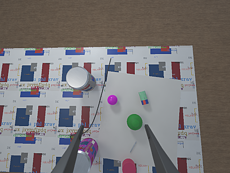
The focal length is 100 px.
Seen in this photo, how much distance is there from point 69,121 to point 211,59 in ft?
5.090

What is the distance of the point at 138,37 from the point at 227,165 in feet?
5.318

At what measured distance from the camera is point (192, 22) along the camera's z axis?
1238 millimetres

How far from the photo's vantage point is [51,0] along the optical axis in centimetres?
136.2

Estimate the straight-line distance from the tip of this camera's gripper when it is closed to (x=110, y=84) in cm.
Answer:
29.7

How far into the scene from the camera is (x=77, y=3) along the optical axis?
1.339 meters

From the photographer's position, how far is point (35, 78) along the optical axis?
44.7 cm

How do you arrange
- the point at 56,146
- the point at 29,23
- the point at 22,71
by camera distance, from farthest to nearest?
the point at 29,23 → the point at 22,71 → the point at 56,146

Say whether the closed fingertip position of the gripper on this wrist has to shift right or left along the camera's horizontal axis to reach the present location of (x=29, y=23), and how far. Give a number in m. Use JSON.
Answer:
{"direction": "left", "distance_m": 1.095}

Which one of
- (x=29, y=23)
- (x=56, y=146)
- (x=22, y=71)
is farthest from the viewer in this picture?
(x=29, y=23)

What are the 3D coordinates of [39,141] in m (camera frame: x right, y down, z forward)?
(-0.302, 0.220, 0.414)

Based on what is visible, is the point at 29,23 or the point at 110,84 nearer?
the point at 110,84

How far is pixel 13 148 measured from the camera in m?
0.415

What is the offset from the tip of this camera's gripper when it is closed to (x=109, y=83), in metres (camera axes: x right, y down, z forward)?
(-0.022, -0.066, 0.292)

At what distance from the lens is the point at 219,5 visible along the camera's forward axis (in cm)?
125.1

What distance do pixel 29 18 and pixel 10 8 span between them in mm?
320

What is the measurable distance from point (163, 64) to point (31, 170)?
0.668m

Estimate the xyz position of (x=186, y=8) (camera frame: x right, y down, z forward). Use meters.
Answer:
(0.874, -0.950, 1.265)

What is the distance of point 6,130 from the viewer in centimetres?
42.5

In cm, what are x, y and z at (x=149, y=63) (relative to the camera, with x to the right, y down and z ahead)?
(14.2, -9.5, 43.3)

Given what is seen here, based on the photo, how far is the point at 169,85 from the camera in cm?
41.7

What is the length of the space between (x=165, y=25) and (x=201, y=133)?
50.02 inches

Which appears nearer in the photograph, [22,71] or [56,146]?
[56,146]

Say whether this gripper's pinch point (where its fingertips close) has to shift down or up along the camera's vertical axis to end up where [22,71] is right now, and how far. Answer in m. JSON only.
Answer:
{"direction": "up", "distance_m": 0.120}

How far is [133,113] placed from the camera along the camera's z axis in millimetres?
410

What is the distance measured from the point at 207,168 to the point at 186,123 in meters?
1.144
